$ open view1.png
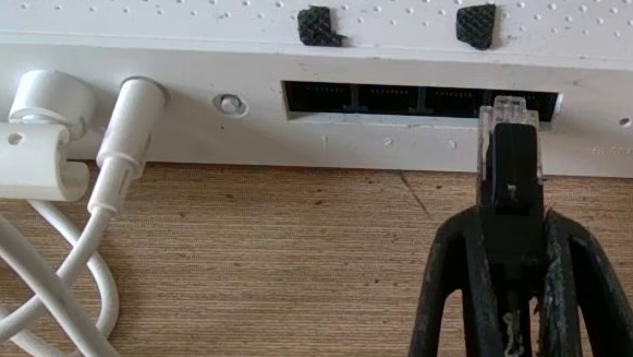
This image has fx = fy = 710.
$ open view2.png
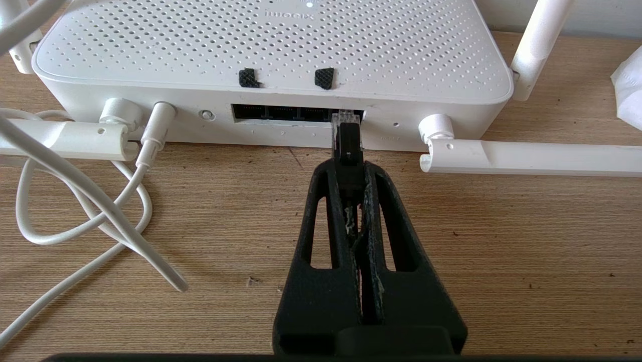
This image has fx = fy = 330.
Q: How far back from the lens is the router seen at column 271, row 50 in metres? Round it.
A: 0.14 m
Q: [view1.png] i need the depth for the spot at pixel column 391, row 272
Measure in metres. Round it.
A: 0.15 m
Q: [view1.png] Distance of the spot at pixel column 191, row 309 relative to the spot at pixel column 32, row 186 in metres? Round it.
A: 0.04 m
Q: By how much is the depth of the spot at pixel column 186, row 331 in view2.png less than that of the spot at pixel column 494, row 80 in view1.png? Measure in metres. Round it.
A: 0.03 m
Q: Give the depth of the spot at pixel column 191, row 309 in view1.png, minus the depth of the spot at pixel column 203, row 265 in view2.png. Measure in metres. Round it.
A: 0.02 m
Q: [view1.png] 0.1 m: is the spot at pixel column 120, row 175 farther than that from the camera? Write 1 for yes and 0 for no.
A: 1
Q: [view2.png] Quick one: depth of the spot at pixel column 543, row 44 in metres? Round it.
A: 0.15 m
